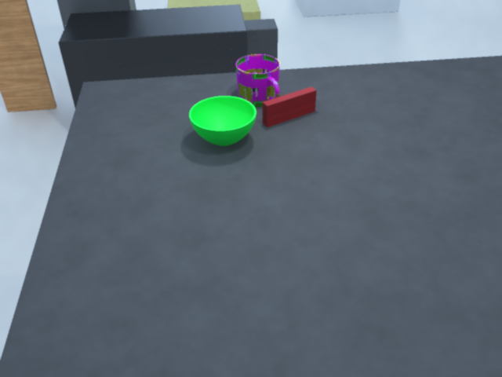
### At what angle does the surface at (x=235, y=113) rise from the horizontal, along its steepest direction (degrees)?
57

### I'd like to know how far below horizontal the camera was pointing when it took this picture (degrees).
39

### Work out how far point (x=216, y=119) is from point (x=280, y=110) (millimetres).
136

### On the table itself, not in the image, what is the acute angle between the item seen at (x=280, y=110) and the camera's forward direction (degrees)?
60

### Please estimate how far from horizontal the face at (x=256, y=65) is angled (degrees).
88

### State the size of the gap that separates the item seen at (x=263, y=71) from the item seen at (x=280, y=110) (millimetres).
18

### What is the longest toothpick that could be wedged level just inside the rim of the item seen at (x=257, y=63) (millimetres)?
96

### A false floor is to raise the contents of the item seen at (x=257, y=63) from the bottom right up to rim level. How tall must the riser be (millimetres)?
82

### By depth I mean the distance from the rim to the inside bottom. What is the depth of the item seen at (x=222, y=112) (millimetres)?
58

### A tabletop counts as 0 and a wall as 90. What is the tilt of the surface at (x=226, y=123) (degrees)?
44

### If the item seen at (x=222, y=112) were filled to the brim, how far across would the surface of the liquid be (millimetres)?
128

